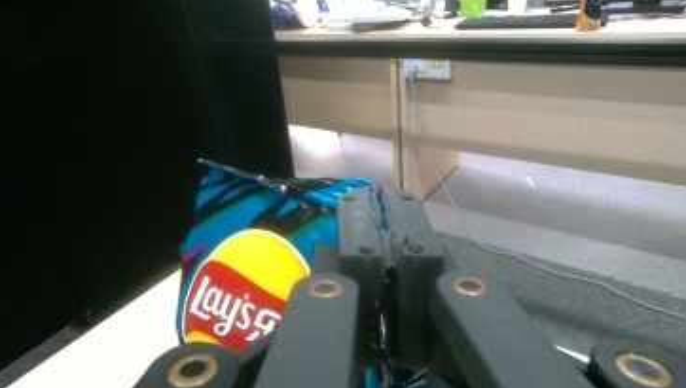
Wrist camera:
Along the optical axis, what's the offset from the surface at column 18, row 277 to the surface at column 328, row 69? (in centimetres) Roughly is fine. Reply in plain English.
From the viewpoint, the surface at column 328, row 69 is farther than the surface at column 18, row 277 by approximately 55 cm.

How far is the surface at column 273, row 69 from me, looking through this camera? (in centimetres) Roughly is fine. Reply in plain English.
Along the camera's viewing axis, the surface at column 273, row 69 is 124 cm out.

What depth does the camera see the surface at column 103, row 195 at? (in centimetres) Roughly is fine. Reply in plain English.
In this image, the depth of the surface at column 103, row 195 is roughly 119 cm.

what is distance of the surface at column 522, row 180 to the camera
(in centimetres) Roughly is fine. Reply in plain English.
The depth of the surface at column 522, row 180 is 192 cm.

